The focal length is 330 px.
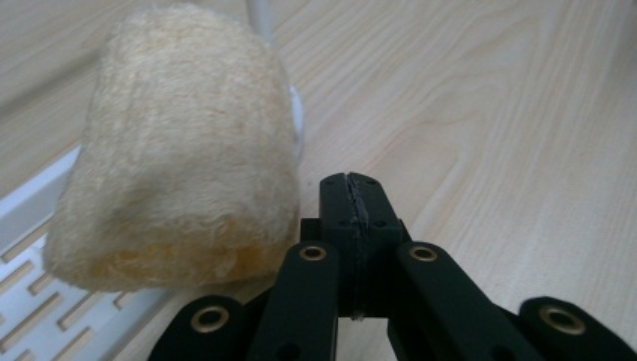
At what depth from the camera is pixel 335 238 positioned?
0.255 feet

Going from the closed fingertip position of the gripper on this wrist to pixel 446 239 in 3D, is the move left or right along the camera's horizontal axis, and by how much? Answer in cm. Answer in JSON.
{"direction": "right", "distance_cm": 4.4}

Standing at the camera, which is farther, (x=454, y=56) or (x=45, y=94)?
(x=454, y=56)

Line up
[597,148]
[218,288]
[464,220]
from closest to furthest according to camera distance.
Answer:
[218,288] < [464,220] < [597,148]

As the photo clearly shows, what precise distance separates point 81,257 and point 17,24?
18.2cm

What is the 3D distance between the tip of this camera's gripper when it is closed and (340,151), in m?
0.04

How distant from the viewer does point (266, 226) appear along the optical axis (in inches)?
3.59

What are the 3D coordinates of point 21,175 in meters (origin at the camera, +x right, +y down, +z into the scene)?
(-0.128, -0.002, 0.139)

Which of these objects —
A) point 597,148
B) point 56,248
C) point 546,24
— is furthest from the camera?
point 546,24

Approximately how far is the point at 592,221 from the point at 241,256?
151mm

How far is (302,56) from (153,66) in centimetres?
10.5

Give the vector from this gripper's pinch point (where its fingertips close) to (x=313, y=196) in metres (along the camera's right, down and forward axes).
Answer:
(-0.012, -0.001, 0.027)

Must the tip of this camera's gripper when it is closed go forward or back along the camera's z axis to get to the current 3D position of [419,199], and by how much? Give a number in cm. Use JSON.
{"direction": "forward", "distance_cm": 2.9}

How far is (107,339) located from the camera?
11.0 cm

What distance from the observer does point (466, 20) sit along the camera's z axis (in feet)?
0.66

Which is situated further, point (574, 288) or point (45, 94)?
point (45, 94)

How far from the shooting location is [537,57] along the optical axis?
0.19 meters

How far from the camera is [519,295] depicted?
126mm

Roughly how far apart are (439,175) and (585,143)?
8.1 centimetres

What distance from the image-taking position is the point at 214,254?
0.299ft

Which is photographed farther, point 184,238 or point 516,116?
point 516,116

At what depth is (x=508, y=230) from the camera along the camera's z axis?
138mm

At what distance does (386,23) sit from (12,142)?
20.1cm

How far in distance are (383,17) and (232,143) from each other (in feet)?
0.51

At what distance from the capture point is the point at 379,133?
0.517 ft

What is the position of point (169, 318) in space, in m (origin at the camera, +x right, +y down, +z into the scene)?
(-0.054, 0.049, 0.117)

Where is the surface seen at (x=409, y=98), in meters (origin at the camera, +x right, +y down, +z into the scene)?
(0.047, -0.043, 0.169)
